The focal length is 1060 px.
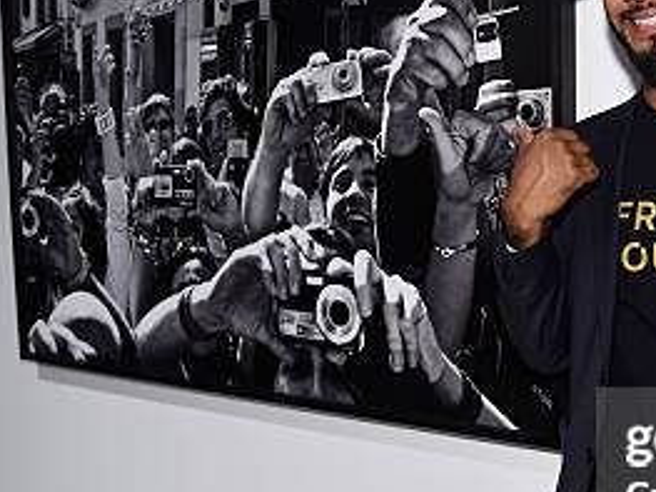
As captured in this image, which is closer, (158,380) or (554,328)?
(554,328)

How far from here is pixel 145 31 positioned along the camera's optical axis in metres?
2.67

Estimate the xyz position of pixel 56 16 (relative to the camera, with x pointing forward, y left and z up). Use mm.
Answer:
(2965, 712, 607)

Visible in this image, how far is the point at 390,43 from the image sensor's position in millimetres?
2059

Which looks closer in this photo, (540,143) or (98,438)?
(540,143)

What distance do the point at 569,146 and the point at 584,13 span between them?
45cm

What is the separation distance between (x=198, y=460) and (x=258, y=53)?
1022 millimetres

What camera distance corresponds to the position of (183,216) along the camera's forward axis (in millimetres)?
2575

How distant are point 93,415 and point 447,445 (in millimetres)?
1277

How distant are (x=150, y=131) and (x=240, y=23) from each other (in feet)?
1.36

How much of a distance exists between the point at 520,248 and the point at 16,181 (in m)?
1.97

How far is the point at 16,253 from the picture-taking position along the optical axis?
10.4ft

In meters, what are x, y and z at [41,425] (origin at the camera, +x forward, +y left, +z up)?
(3.23, 0.83, -0.53)

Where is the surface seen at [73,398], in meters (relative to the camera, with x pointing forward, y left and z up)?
(3.09, 0.71, -0.43)

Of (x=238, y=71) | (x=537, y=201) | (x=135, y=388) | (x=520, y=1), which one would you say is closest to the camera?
(x=537, y=201)

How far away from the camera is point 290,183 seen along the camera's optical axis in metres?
2.28

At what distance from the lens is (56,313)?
3033 millimetres

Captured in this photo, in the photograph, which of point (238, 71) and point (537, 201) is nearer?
point (537, 201)

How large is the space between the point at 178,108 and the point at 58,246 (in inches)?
25.9

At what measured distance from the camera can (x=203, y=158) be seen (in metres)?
2.50

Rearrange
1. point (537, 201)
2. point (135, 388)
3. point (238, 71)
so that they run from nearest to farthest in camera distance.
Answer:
point (537, 201) < point (238, 71) < point (135, 388)

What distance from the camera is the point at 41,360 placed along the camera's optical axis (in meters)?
3.12

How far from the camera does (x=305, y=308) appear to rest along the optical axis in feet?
7.46
